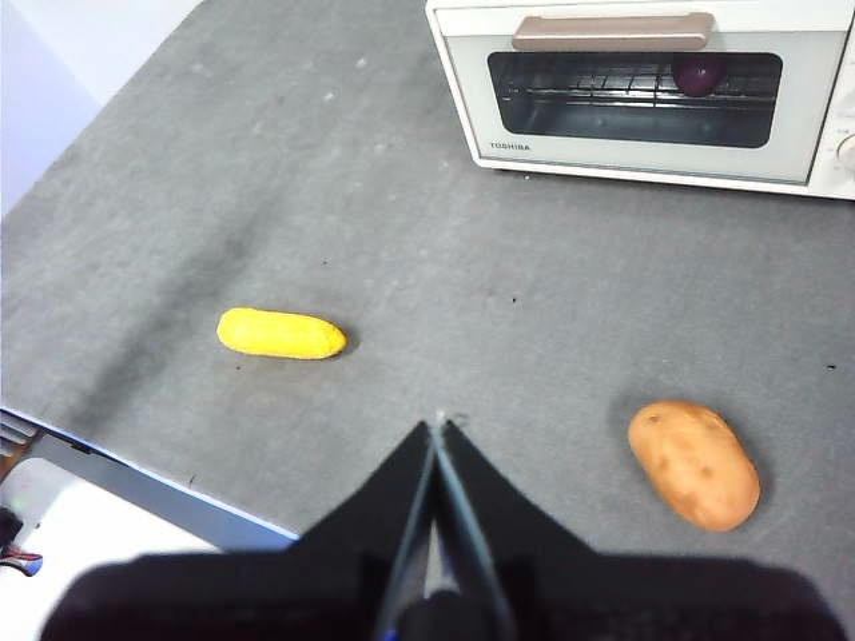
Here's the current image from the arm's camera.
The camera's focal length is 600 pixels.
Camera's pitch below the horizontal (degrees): 54
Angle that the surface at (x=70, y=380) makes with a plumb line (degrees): 90
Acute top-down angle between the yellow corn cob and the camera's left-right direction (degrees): 16
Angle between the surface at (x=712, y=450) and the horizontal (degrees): 11
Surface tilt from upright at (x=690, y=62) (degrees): 0
